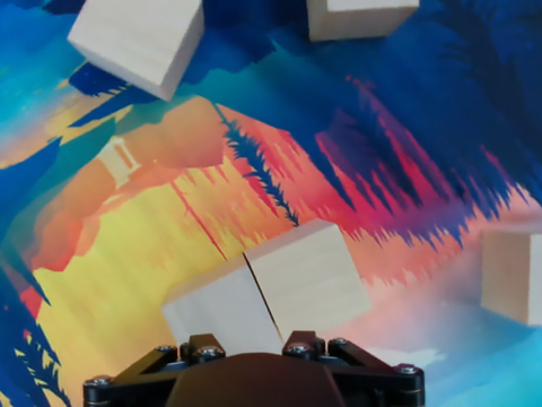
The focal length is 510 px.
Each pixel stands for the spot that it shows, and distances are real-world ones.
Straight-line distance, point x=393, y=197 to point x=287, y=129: 9.5 centimeters.
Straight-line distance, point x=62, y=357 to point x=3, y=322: 4.8 centimeters.
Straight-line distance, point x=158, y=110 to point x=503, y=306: 28.2 centimeters.
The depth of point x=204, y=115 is 37.0 centimeters.
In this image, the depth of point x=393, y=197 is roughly 38.6 centimeters.
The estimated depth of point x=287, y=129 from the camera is 37.6 centimeters.
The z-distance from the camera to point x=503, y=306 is 36.6 centimeters.
